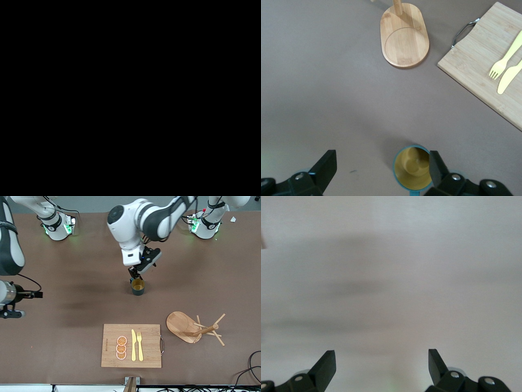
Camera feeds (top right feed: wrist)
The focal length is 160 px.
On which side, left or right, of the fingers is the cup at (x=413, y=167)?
Right.
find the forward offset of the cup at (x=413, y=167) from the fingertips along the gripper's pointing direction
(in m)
0.209 meters.
